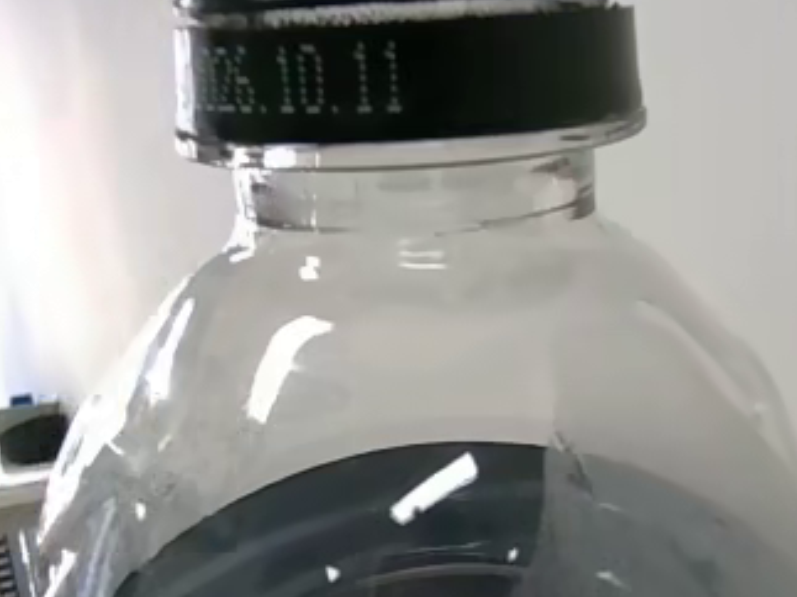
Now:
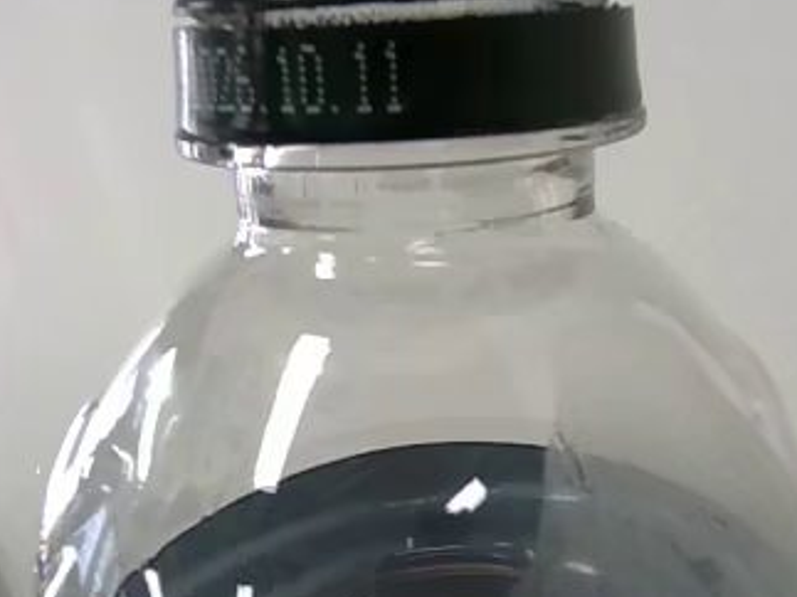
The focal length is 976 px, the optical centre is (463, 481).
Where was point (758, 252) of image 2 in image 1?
[765, 295]
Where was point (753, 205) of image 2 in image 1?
[765, 266]
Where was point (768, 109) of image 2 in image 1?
[776, 210]
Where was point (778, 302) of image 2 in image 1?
[774, 326]
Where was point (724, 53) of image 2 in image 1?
[755, 174]
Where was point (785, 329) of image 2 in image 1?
[777, 343]
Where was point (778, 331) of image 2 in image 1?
[773, 344]
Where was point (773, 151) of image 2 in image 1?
[778, 235]
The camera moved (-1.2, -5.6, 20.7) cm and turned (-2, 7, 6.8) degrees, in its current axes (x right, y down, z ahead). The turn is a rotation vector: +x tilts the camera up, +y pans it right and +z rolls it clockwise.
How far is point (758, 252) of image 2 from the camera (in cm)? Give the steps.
In image 1: (765, 295)
Lens distortion: small
Corrected for the turn = (765, 295) rotated by (2, -7, -6.8) degrees = (615, 238)
Parallax in x = 615 − 758 = -143 px
Pixels from centre = 615 − 463 = 152 px
Depth = (focal length × move right − pixels from centre × move ahead) / parallax = (976 × (-1.2) − 152 × 20.7) / (-143) = (-1171.2 − 3146.4) / (-143) = -4317.6 / (-143) = 30.2 cm
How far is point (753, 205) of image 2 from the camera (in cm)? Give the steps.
In image 1: (765, 266)
Lens distortion: small
Corrected for the turn = (765, 266) rotated by (2, -7, -6.8) degrees = (612, 210)
Parallax in x = 612 − 753 = -141 px
Pixels from centre = 612 − 463 = 149 px
Depth = (focal length × move right − pixels from centre × move ahead) / parallax = (976 × (-1.2) − 149 × 20.7) / (-141) = (-1171.2 − 3084.3) / (-141) = -4255.5 / (-141) = 30.2 cm
